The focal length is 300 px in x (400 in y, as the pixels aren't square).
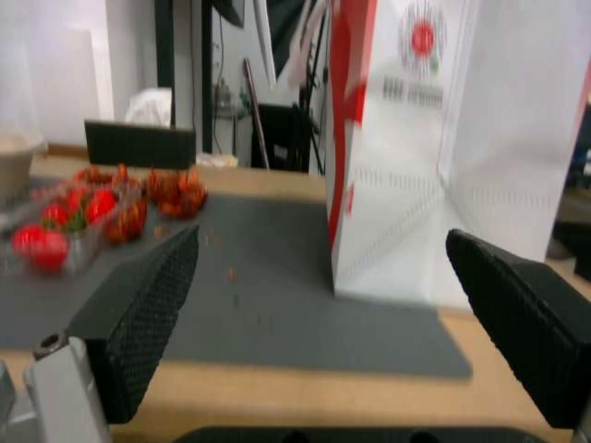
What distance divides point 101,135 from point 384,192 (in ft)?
2.258

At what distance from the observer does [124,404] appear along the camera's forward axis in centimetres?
7.3

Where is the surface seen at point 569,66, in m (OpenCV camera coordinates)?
(0.218, -0.096, 0.238)

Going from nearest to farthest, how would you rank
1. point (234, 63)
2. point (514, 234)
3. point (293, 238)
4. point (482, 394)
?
1. point (482, 394)
2. point (514, 234)
3. point (293, 238)
4. point (234, 63)

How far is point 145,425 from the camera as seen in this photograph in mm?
181

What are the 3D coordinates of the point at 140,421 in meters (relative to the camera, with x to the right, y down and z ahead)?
(-0.097, 0.090, 0.180)

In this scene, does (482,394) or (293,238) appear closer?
(482,394)

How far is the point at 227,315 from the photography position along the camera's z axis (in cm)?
26.3

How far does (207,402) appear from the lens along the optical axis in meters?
0.187

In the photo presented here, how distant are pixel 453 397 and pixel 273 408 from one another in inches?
4.92

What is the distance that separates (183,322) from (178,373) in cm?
5.2

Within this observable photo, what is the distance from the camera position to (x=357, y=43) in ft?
0.857

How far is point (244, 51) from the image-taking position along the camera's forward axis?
2681 mm

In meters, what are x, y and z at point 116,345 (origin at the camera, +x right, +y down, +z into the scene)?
(-0.043, 0.021, 0.069)

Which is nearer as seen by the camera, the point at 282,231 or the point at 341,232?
the point at 341,232

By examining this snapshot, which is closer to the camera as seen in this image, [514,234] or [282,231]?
[514,234]

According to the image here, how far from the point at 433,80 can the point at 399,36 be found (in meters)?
0.041

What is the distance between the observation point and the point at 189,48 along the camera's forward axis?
1.166m

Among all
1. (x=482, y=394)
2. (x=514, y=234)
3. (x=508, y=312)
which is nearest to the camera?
(x=508, y=312)

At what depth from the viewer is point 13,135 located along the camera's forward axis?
1.517 ft

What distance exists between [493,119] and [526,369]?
22.4 cm

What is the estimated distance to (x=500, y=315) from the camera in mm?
92

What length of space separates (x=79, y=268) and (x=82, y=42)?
1.994ft
